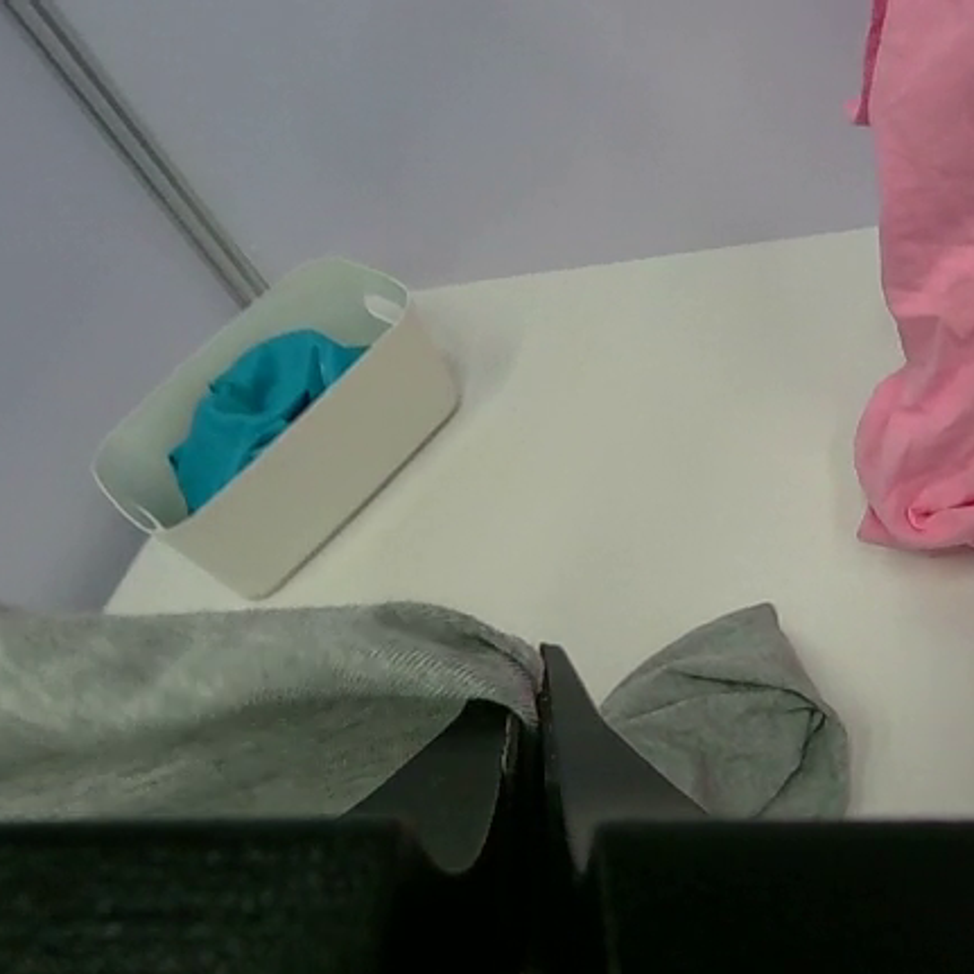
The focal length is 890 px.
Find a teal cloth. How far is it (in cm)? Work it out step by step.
Pixel: (283, 374)
Edge pixels: (177, 475), (321, 335)
Size in pixels = sqrt((321 - 177)**2 + (475 - 335)**2) = 201 px
Real size ~ 18.2 cm
Depth = focal length * real size / size in pixels = 890 * 18.2 / 201 = 80.6 cm
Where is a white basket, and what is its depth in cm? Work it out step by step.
Pixel: (342, 450)
Edge pixels: (161, 538), (413, 305)
Size in pixels = sqrt((413 - 161)**2 + (538 - 305)**2) = 343 px
Real size ~ 26.9 cm
Depth = focal length * real size / size in pixels = 890 * 26.9 / 343 = 69.8 cm
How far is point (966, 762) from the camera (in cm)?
46.3
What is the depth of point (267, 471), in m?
0.684
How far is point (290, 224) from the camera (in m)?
0.932
